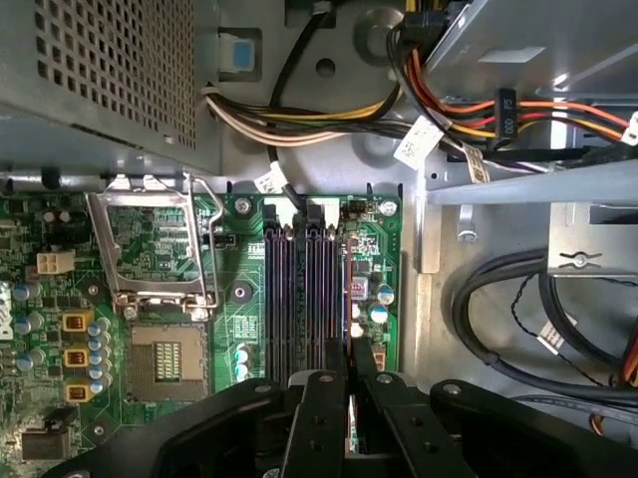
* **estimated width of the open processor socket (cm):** 4.0
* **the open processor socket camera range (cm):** 20.2
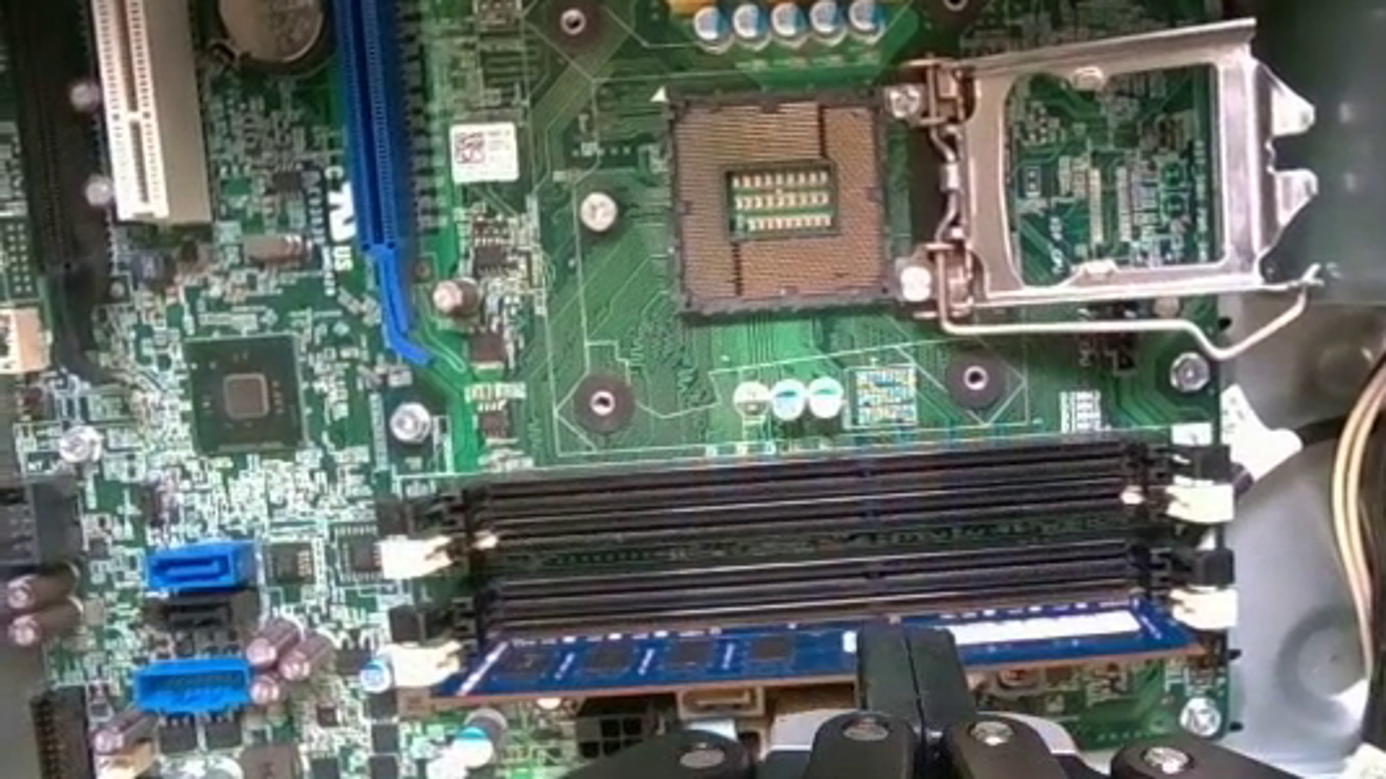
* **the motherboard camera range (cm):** 20.6
